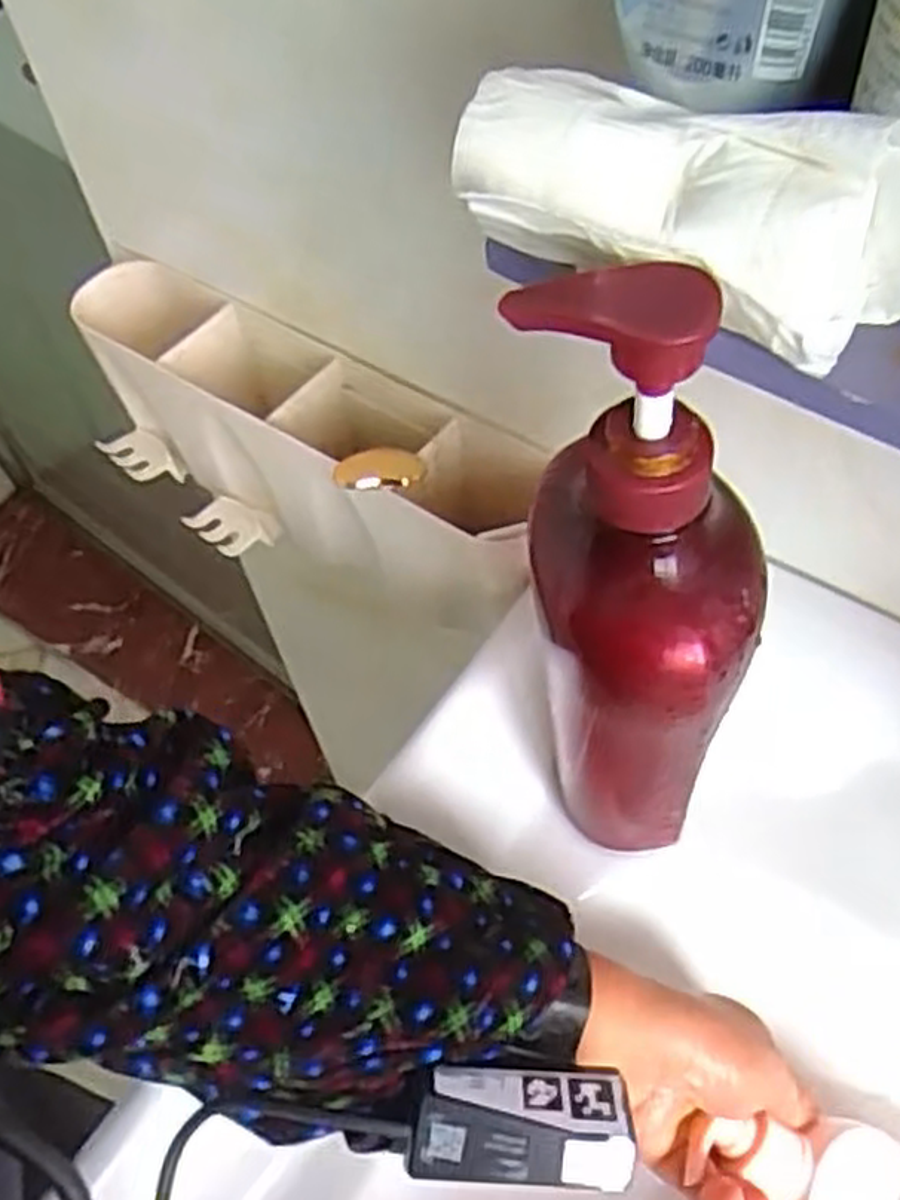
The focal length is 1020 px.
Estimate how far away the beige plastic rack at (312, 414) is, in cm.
56.0
